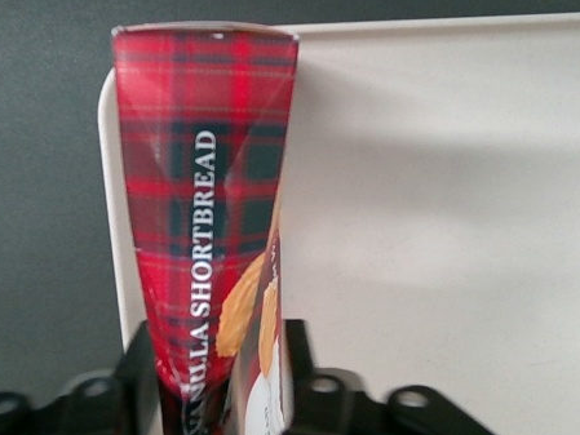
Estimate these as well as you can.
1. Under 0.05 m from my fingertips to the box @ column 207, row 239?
No
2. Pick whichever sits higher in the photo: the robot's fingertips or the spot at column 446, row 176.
The spot at column 446, row 176
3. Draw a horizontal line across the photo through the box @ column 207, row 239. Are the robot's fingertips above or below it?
Below
